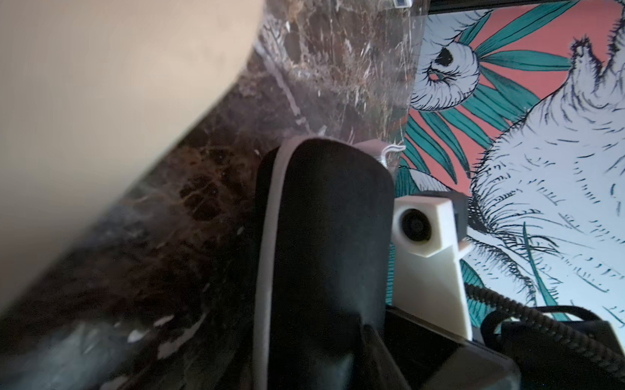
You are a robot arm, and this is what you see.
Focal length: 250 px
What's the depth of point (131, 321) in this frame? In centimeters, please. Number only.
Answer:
7.4
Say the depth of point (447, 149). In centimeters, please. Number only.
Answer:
62.1
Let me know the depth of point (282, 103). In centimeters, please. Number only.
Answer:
12.5
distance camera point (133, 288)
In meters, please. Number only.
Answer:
0.072
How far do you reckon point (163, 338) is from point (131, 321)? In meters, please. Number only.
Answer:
0.016
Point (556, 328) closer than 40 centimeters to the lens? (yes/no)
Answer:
yes
